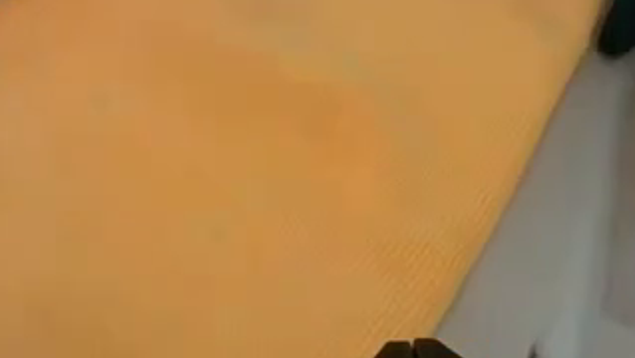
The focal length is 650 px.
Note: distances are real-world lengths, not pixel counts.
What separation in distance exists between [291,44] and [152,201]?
0.073 metres

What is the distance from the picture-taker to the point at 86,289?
0.154 metres

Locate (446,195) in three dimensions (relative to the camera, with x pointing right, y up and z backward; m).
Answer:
(0.040, -0.005, -0.196)

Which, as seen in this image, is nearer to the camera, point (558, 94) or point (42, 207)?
point (42, 207)

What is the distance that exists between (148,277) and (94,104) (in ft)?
0.173

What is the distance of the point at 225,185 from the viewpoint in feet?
0.587

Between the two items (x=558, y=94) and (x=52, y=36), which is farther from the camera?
(x=558, y=94)

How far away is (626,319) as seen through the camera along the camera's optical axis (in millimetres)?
192

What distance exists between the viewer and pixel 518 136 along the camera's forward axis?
217 mm

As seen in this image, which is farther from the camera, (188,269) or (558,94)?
(558,94)

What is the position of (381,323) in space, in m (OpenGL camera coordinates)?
(0.017, -0.038, -0.168)

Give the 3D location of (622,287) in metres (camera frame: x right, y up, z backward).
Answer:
(0.097, -0.034, -0.198)

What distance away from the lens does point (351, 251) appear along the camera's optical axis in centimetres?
17.8

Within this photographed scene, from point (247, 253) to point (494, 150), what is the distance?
0.092 meters

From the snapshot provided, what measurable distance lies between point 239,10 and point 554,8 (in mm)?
127

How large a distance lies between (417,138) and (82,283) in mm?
108

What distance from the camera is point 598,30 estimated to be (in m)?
0.266

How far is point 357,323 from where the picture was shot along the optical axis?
6.54 inches

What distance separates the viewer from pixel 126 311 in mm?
154

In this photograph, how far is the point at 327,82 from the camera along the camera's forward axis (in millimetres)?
209

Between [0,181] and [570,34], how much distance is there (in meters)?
0.206

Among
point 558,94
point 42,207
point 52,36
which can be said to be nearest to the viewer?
point 42,207

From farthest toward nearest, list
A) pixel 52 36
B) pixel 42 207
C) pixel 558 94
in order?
pixel 558 94 → pixel 52 36 → pixel 42 207
